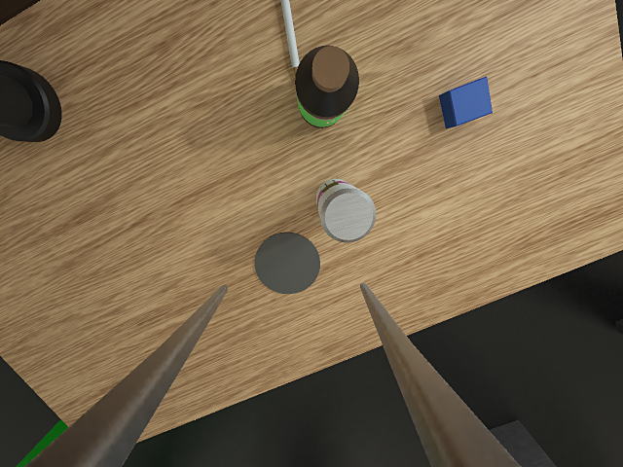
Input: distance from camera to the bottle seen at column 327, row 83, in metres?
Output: 0.213
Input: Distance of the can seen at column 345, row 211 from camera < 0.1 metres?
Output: no
